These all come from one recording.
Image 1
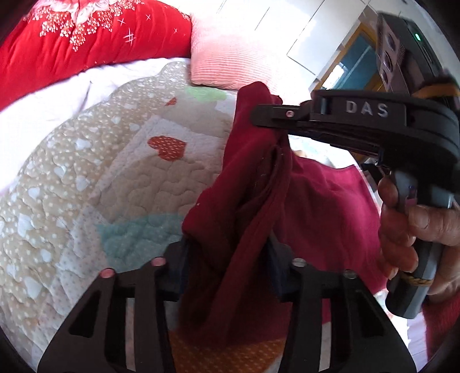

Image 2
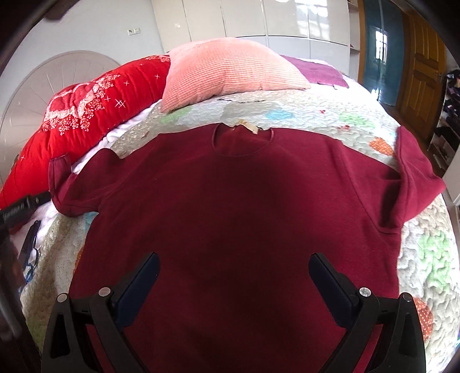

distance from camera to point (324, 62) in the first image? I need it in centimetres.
139.1

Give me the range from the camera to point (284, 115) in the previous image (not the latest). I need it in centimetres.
11.2

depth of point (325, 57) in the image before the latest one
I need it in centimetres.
134.2

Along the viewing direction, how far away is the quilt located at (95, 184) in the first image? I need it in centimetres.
11.9

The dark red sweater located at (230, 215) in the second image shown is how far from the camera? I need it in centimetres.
17.5

